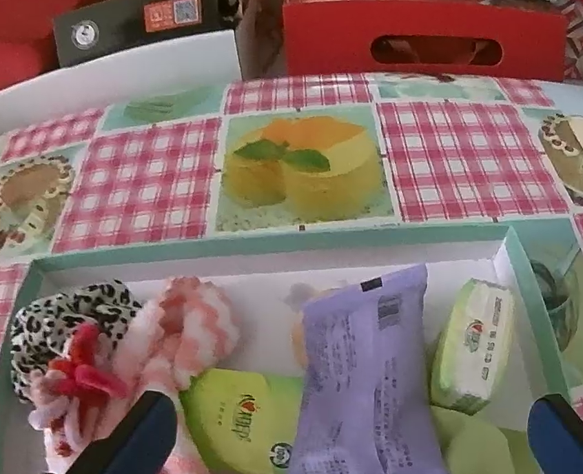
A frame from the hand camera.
Length of the straight line joining the shallow tray at [537, 330] and the black-and-white scrunchie at [66, 319]? Tell me briefly.
Answer: Close to 22.9cm.
Pick the nearer of the purple packet at [369, 392] and the pink fluffy cloth at [176, 336]. Tell me briefly.
Answer: The purple packet, it seems.
Report the depth difference of the shallow tray at [537, 330] with respect to the green tissue pack at [475, 343]. Answer in a sentence.
Answer: That's about 4.3cm.
Give me the depth of the black box at [141, 19]. Tell me briefly.
Answer: Estimated at 36.9cm.
The spot at [507, 241]: how much farther than the green pouch at [238, 422]? Tell me briefly.
Answer: Approximately 4.6cm.
Please report the distance between the lens and the spot at [26, 208]. Tell me briefly.
Answer: Estimated at 31.0cm.
